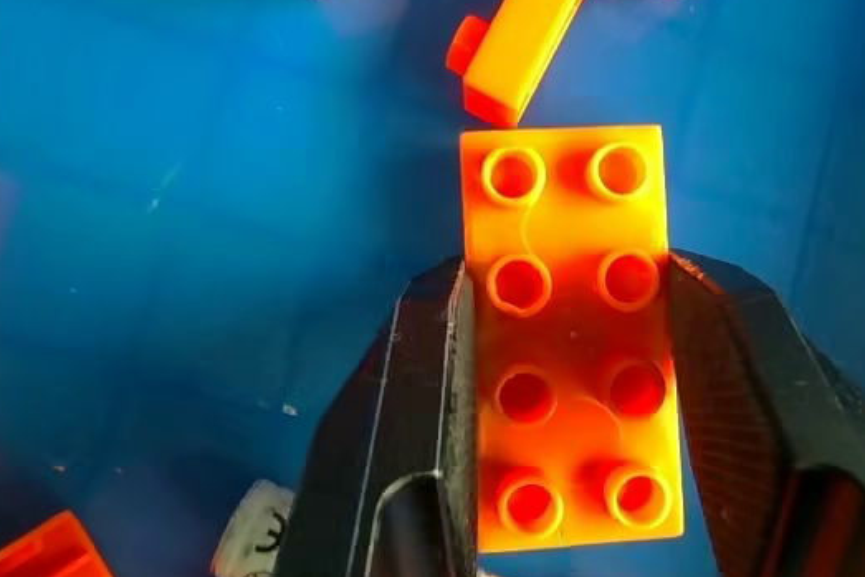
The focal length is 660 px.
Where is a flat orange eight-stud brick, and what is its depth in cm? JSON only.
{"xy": [569, 357], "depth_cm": 9.3}
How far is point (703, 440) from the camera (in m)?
0.079
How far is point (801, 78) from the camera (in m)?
0.114
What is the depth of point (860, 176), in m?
0.115
